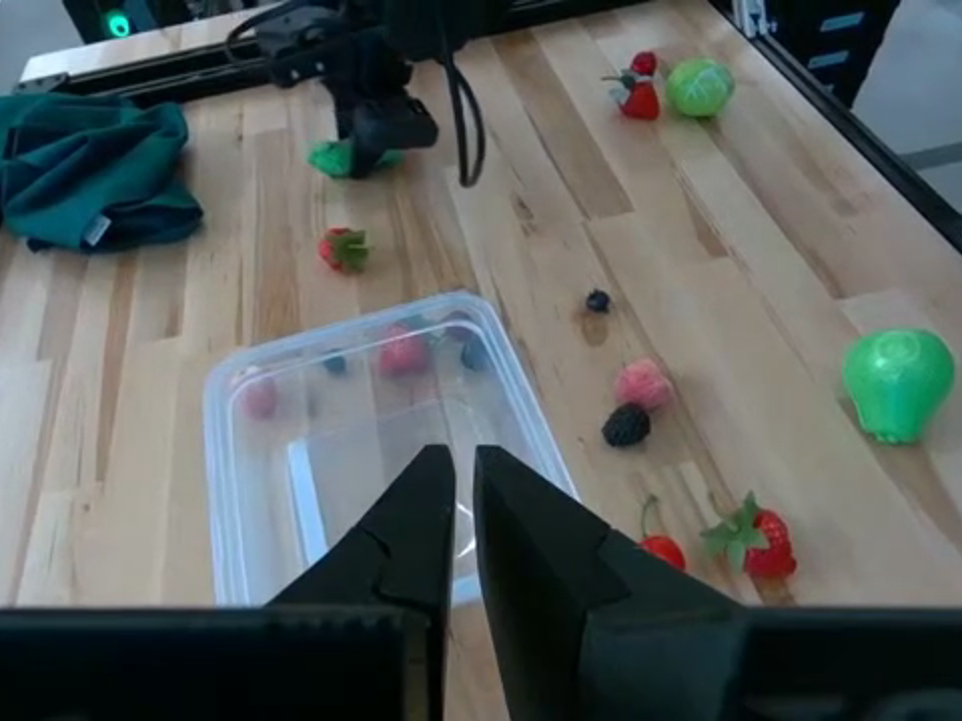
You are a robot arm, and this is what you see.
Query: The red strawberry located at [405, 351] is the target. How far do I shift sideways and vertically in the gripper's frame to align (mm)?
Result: The in-plane displacement from the gripper axis to the red strawberry located at [405, 351] amounts to 17 millimetres to the left and 88 millimetres down.
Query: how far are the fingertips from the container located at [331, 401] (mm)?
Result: It measures 334 millimetres.
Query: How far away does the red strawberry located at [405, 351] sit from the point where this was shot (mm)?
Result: Maybe 450 millimetres.
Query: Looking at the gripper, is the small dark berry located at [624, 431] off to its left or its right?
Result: Right.
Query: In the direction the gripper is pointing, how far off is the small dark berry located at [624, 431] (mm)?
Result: 244 millimetres.
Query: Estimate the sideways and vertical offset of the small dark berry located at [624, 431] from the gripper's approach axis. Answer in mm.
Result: It's 111 millimetres to the right and 108 millimetres down.
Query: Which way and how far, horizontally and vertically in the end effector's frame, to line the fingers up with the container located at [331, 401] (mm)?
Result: To center the container located at [331, 401] on the tool axis, the gripper moves 67 millimetres to the left and 116 millimetres down.
